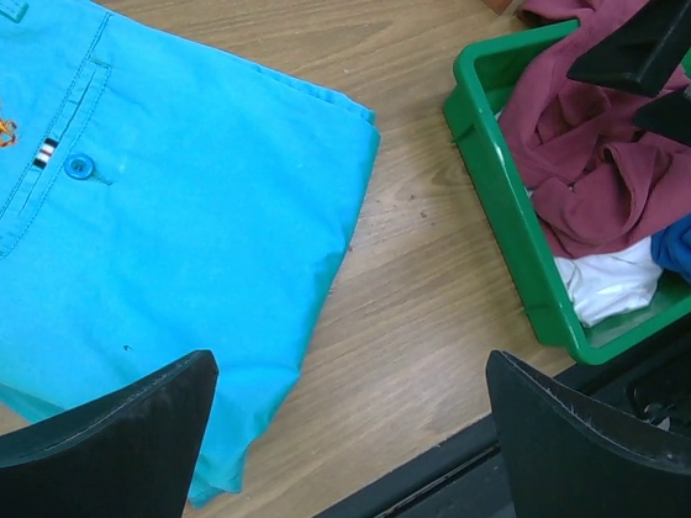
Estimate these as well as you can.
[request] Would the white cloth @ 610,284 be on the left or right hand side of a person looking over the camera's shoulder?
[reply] right
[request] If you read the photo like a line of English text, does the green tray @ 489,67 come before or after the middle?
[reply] after
